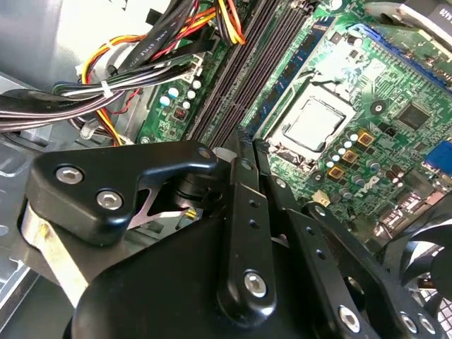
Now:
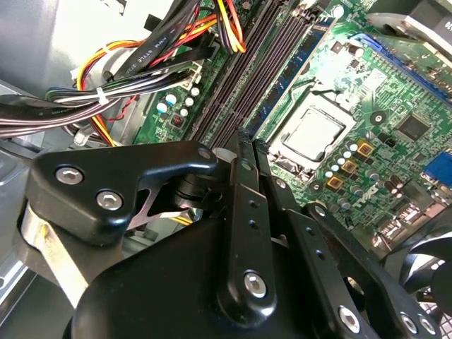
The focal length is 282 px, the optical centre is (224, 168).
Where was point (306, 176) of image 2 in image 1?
[308, 166]
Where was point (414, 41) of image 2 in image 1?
[410, 29]
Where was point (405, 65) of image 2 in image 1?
[404, 54]
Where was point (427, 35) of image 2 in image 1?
[422, 23]
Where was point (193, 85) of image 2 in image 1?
[195, 78]
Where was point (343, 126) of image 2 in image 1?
[343, 116]
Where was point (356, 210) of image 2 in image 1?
[358, 200]
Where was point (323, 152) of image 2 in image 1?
[324, 143]
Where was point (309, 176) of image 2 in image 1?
[311, 167]
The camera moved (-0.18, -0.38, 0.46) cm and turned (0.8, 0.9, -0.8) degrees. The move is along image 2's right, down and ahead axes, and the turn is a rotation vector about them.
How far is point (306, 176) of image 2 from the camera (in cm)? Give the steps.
Match in image 1: (308, 166)
Lens distortion: small
Corrected for the turn = (308, 166) rotated by (-0.8, -0.9, 0.8) degrees = (303, 171)
Shift in y = 171 - 176 = -5 px, too small to triangulate
Depth ≈ 23.8 cm
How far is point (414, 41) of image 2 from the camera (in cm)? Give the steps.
Match in image 1: (410, 29)
Lens distortion: small
Corrected for the turn = (410, 29) rotated by (-0.8, -0.9, 0.8) degrees = (404, 38)
Shift in x = 404 - 414 = -10 px
Pixels from centre = 404 - 224 = 180 px
Depth = (focal length · move right - pixels from centre · move ahead) / shift = (282 · (-0.18) - 180 · 0.46) / (-10) = (-50.76 - 82.8) / (-10) = -133.56 / (-10) = 13.4 cm
